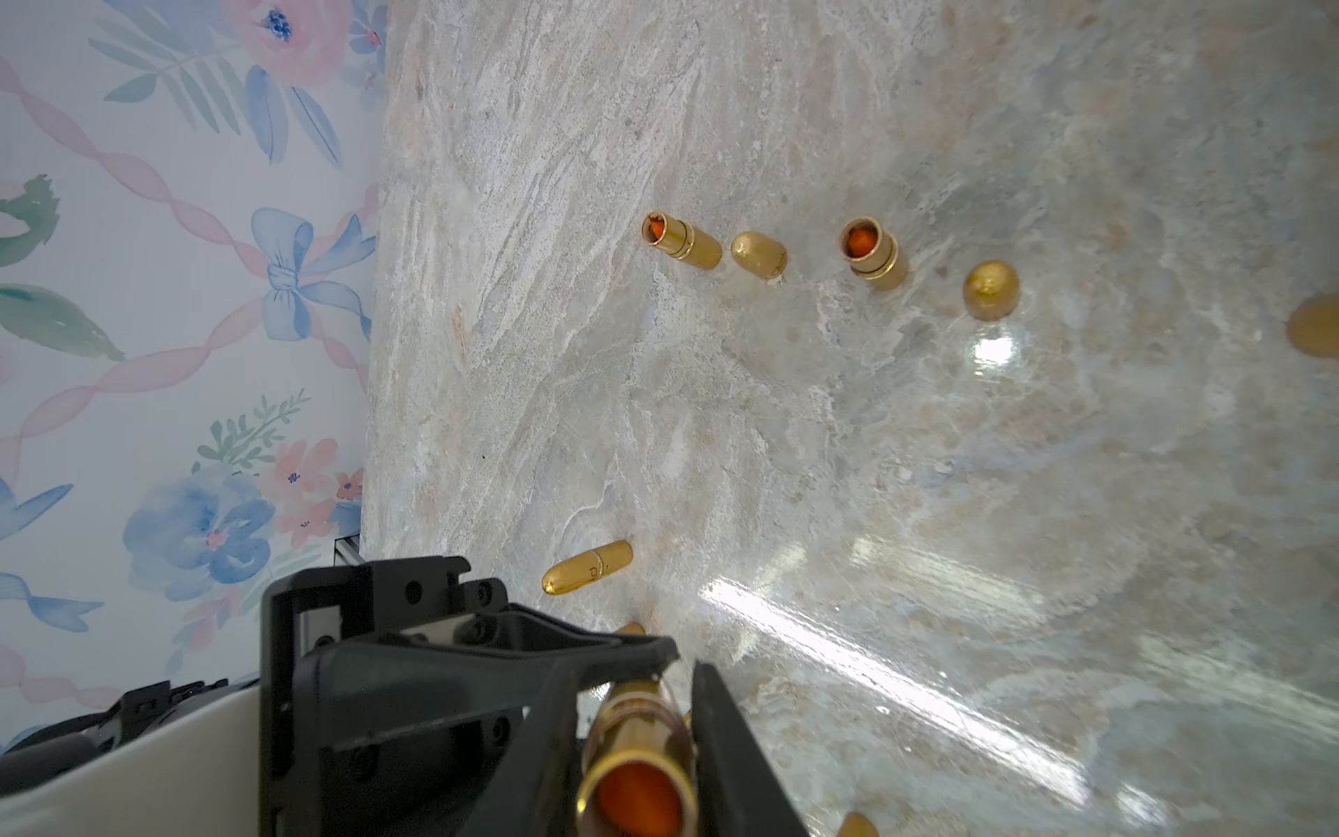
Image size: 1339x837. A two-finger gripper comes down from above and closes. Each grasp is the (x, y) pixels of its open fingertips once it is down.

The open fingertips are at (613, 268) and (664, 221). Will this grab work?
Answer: No

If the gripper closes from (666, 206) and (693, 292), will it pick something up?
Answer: Yes

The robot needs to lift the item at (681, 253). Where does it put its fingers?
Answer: [[673, 279], [702, 206]]

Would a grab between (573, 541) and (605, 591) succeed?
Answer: Yes

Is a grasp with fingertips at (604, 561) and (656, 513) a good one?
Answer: No

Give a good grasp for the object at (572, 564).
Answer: [[568, 529], [606, 610]]

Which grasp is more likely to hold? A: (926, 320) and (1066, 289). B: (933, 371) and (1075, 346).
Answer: A

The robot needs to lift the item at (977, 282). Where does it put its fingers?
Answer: [[935, 308], [1052, 284]]

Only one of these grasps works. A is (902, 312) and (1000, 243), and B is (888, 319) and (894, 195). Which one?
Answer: B

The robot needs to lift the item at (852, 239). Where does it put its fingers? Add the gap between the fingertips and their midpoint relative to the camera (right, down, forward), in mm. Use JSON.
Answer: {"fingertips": [[840, 295], [917, 222]], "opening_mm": 39, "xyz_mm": [105, -66, 207]}

